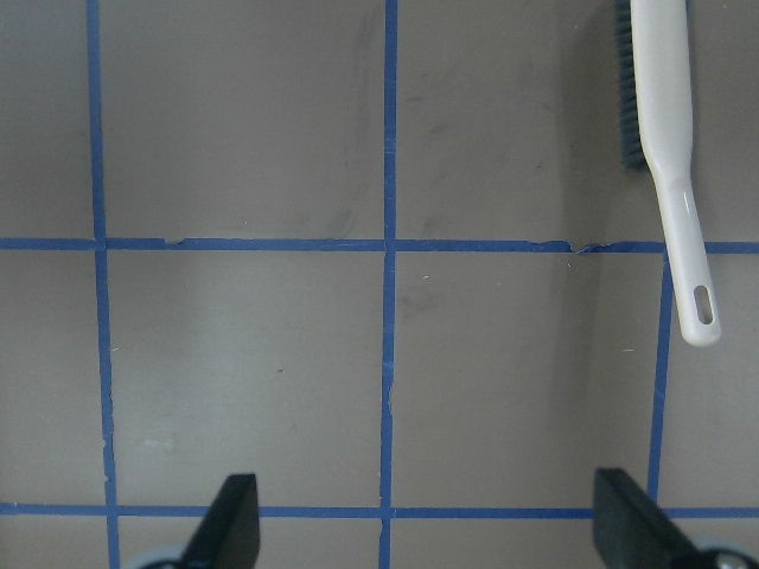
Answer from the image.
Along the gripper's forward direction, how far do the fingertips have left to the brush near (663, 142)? 257 mm
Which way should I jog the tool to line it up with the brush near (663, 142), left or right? right
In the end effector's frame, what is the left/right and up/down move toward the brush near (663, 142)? right 195 mm, up 140 mm
